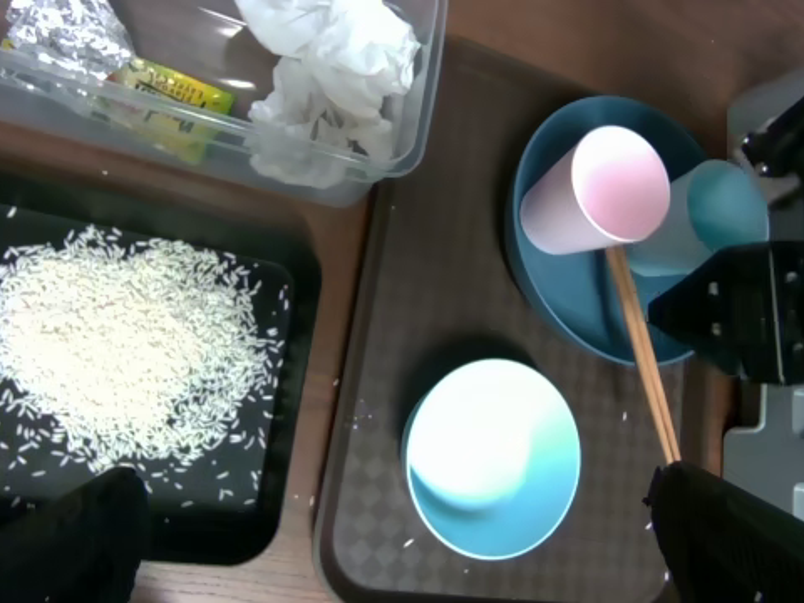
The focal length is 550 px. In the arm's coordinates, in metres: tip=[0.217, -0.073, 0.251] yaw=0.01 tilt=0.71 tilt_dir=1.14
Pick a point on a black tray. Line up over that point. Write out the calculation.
Black tray: at (282, 417)
Spot straight below the gripper: (251, 423)
Error right in the image ≈ 0.018 m
Error up in the image ≈ 0.004 m
Image right, in the arm's axes = (cos(yaw), sin(yaw)) = (cos(0.01), sin(0.01)) = (1.000, 0.010)
Image up, in the arm's axes = (-sin(yaw), cos(yaw)) = (-0.010, 1.000)
Move = error right * image right + error up * image up = 0.018 * (1.000, 0.010) + 0.004 * (-0.010, 1.000) = (0.018, 0.004) m
New position = tip + move = (0.217, -0.073) + (0.018, 0.004) = (0.235, -0.069) m
Distance to move = sqrt(0.018^2 + 0.004^2) = 0.018 m
Already lined up (within 0.02 m)? 0.018 < 0.02, so yes
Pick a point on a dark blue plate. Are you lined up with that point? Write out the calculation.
Dark blue plate: at (568, 300)
Spot straight below the gripper: (251, 423)
Error right in the image ≈ 0.230 m
Error up in the image ≈ 0.091 m
Image right, in the arm's axes = (cos(yaw), sin(yaw)) = (cos(0.01), sin(0.01)) = (1.000, 0.010)
Image up, in the arm's axes = (-sin(yaw), cos(yaw)) = (-0.010, 1.000)
Move = error right * image right + error up * image up = 0.230 * (1.000, 0.010) + 0.091 * (-0.010, 1.000) = (0.229, 0.093) m
New position = tip + move = (0.217, -0.073) + (0.229, 0.093) = (0.446, 0.020) m
Distance to move = sqrt(0.229^2 + 0.093^2) = 0.247 m
Lined up (within 0.02 m)? 0.247 >= 0.02, so no
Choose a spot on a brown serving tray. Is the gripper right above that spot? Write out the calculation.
Brown serving tray: at (441, 200)
Spot straight below the gripper: (251, 423)
Error right in the image ≈ 0.127 m
Error up in the image ≈ 0.159 m
Image right, in the arm's axes = (cos(yaw), sin(yaw)) = (cos(0.01), sin(0.01)) = (1.000, 0.010)
Image up, in the arm's axes = (-sin(yaw), cos(yaw)) = (-0.010, 1.000)
Move = error right * image right + error up * image up = 0.127 * (1.000, 0.010) + 0.159 * (-0.010, 1.000) = (0.125, 0.160) m
New position = tip + move = (0.217, -0.073) + (0.125, 0.160) = (0.342, 0.087) m
Distance to move = sqrt(0.125^2 + 0.160^2) = 0.203 m
Lined up (within 0.02 m)? 0.203 >= 0.02, so no
